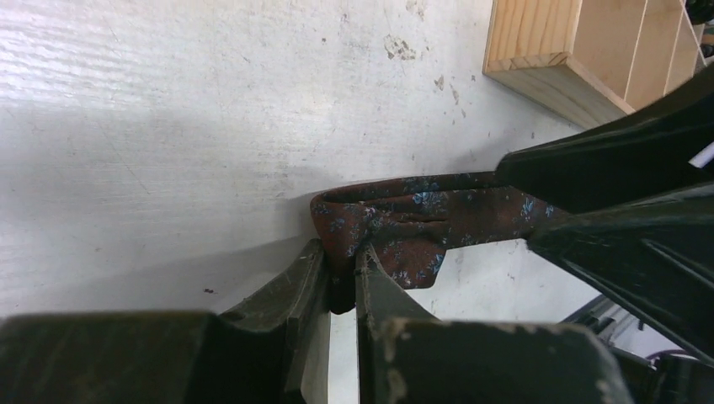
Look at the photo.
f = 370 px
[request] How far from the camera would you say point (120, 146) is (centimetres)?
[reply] 11.0 centimetres
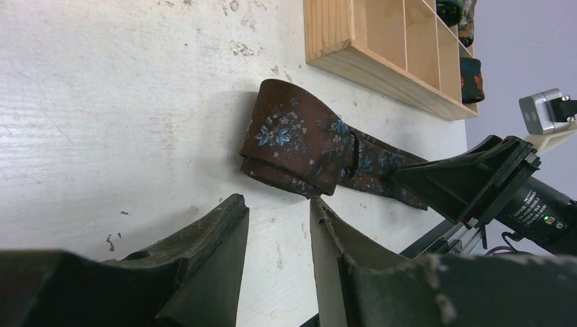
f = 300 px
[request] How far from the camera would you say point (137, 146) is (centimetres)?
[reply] 16.2 centimetres
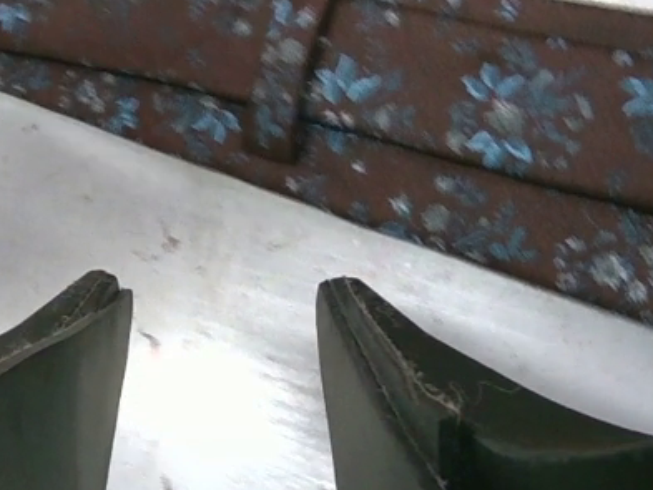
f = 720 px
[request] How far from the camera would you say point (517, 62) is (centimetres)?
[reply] 17.2 centimetres
